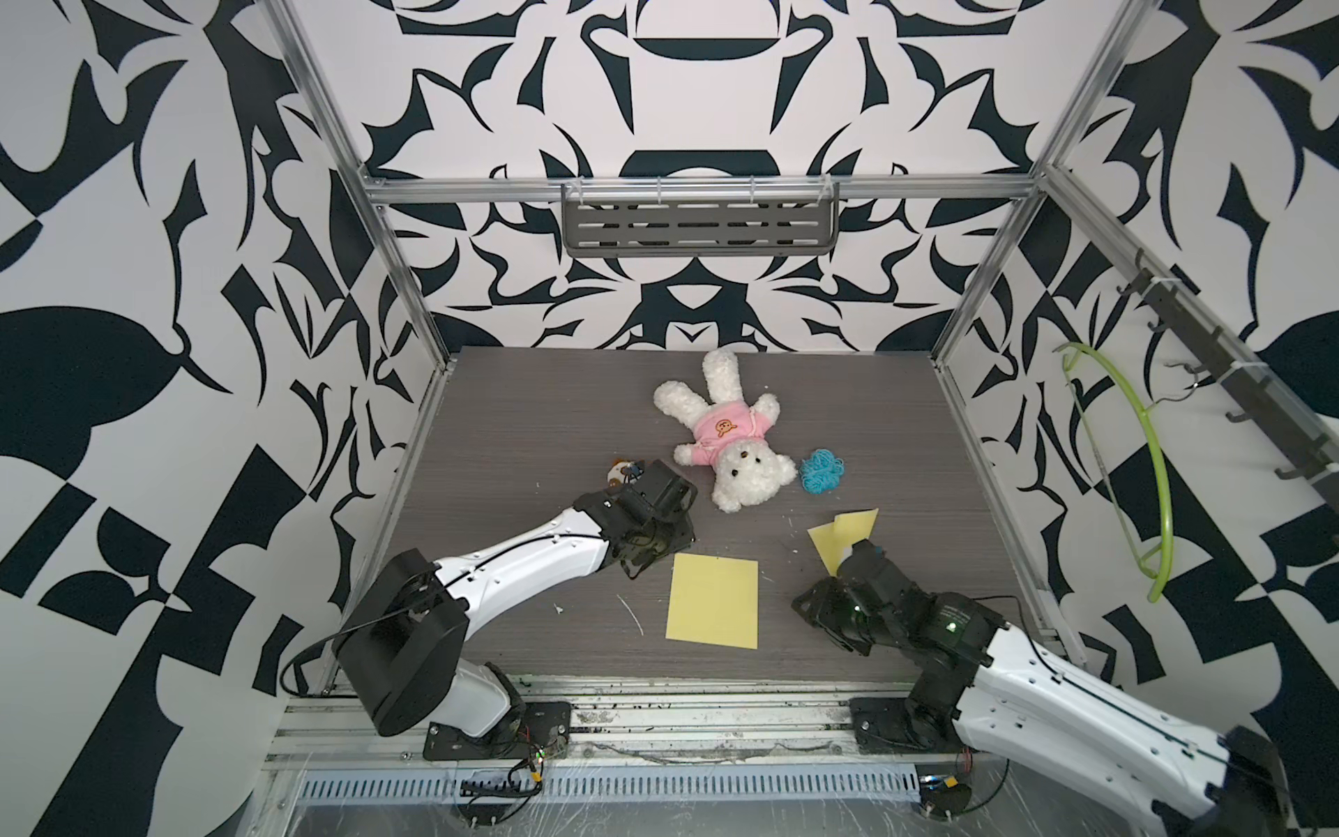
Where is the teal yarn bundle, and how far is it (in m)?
(821, 473), 1.000 m
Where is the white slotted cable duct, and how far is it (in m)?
(738, 782), 0.717 m
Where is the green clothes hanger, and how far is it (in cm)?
(1142, 564), 68.9 cm
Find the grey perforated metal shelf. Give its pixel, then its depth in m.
(655, 217), 0.968 m
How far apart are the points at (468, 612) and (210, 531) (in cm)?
43.2
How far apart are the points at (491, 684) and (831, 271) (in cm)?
95.3
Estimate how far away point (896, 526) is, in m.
0.958
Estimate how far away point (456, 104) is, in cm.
84.2
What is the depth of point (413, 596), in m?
0.479
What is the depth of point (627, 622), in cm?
85.7
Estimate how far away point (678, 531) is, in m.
0.754
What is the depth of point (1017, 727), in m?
0.594
